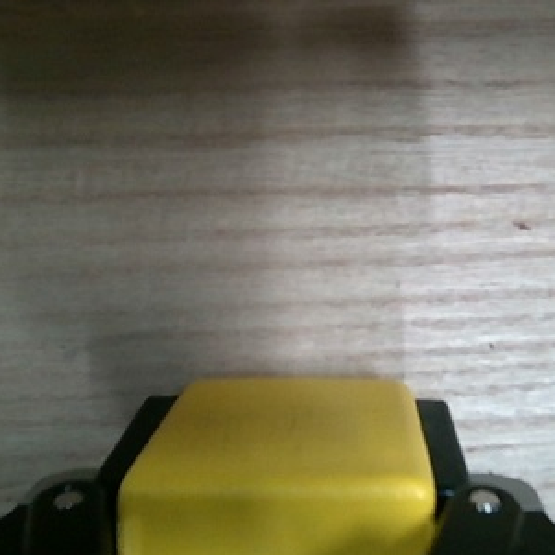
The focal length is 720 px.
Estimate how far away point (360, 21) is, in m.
0.165
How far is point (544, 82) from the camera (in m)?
0.170
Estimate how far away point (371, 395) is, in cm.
14.9
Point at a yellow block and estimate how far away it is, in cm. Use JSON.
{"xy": [275, 500], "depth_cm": 10.9}
